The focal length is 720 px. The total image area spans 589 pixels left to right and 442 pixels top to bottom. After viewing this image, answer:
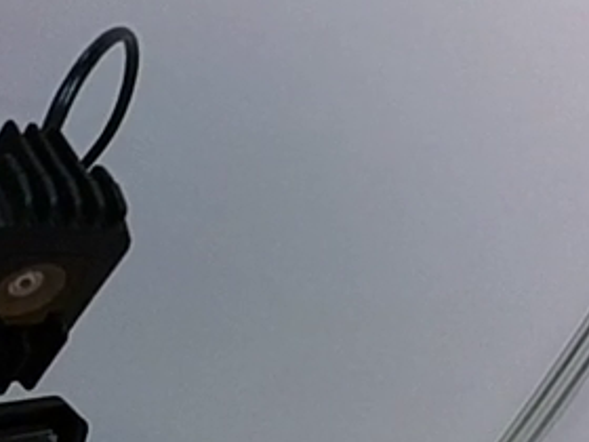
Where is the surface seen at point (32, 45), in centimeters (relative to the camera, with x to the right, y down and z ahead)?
(-22.0, -15.2, 57.1)

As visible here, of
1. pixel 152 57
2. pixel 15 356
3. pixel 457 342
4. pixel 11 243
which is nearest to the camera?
pixel 11 243

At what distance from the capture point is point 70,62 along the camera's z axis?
0.582 meters

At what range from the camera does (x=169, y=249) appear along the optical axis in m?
0.647

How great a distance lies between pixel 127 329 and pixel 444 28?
41.0 centimetres

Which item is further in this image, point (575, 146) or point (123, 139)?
point (575, 146)

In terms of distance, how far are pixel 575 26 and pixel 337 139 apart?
27.6cm

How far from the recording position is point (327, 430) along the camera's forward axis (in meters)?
0.741

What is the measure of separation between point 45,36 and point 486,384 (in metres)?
0.581

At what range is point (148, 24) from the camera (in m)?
0.589

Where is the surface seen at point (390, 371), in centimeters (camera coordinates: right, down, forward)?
(10.1, 15.7, 73.7)

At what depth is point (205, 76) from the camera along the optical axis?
61.2cm

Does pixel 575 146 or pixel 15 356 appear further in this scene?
pixel 575 146

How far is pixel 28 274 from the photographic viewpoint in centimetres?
11.8

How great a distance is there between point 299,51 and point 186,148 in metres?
0.131

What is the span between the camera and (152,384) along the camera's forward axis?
0.680 metres

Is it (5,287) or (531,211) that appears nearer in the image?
(5,287)

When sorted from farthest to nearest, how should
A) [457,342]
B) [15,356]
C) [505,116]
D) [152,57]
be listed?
[457,342] → [505,116] → [152,57] → [15,356]

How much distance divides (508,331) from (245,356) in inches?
11.44

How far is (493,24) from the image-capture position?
65.7cm

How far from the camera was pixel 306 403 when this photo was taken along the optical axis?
2.379 ft

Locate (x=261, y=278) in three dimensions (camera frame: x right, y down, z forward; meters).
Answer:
(-0.031, 0.055, 0.676)

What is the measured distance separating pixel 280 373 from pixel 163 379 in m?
0.118
